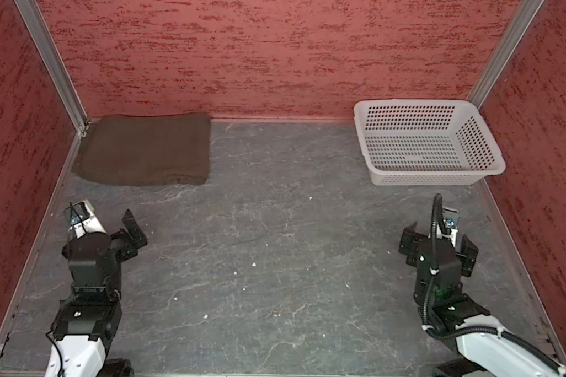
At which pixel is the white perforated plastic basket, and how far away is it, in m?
(447, 141), 1.181 m
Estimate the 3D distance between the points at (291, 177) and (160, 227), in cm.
37.6
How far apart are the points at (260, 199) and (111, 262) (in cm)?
49.3
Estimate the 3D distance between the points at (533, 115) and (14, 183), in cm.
125.4
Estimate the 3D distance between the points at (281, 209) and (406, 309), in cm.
36.8
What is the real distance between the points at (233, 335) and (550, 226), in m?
0.755
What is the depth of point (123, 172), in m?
1.061
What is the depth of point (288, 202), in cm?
105.7
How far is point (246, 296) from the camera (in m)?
0.894
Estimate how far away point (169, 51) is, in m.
1.073
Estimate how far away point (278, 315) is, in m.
0.868
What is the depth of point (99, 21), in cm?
101.4
